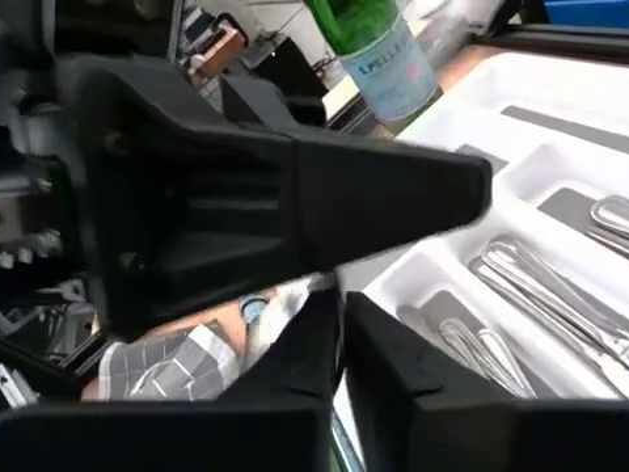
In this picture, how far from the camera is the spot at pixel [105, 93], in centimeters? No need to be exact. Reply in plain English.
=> The z-distance from the camera to the spot at pixel [105, 93] is 8 cm.
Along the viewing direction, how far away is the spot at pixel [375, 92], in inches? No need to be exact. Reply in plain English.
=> Seen from the camera, the spot at pixel [375, 92] lies at a depth of 18 in.
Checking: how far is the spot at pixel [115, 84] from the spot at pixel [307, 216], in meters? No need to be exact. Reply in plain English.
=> In the real scene, the spot at pixel [115, 84] and the spot at pixel [307, 216] are separated by 0.05 m, point to point.
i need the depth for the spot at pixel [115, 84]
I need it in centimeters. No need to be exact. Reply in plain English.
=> The camera sees the spot at pixel [115, 84] at a depth of 9 cm.
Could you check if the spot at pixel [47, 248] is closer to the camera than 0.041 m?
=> no
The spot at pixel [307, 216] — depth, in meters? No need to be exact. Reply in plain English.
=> The spot at pixel [307, 216] appears at a camera distance of 0.09 m.
